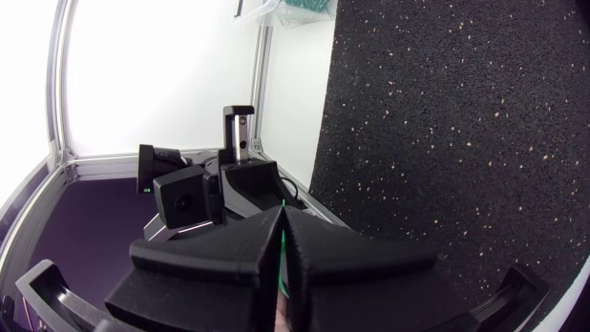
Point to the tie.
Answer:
(283, 242)

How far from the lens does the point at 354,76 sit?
37.9 cm

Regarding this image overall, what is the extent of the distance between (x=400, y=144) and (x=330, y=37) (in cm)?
29.5

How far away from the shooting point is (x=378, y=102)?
1.129 feet

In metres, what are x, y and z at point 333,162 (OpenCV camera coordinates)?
(0.083, -0.007, 0.460)

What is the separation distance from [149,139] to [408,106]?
752mm

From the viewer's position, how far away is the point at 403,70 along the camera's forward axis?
289mm

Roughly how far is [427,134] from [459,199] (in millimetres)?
108

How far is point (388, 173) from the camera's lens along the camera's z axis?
1.132 feet

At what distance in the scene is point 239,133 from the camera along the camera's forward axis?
6.73 inches

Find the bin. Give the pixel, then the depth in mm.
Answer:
[293, 7], 340 mm

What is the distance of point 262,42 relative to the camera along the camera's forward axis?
668 mm

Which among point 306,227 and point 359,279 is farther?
point 306,227

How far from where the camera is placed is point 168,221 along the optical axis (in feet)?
0.541

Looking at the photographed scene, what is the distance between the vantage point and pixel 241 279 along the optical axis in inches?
1.52

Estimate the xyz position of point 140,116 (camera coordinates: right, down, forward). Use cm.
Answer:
(-51.3, -15.7, 57.7)

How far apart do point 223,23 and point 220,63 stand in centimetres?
14.7

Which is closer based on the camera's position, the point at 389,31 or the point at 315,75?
the point at 389,31

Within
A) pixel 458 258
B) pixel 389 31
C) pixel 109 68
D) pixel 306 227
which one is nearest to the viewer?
pixel 306 227
